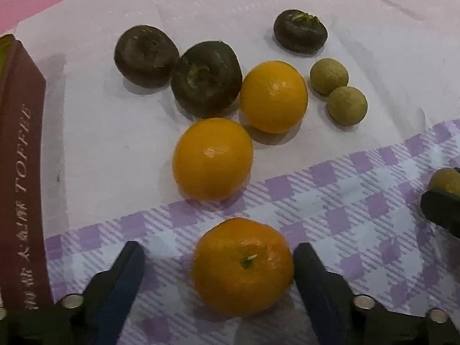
please estimate depth for the tangerine located at x=242, y=270
Use millimetres. No need to be exact. Leave out the unit. 95
Could you tell me the width of the tangerine located at x=242, y=270 in millimetres? No need to be exact. Leave out the unit. 39
need distance the greenish-brown round fruit located at x=327, y=75 to the tangerine located at x=242, y=270
Use millimetres. No need to be exact. Leave out the unit. 121
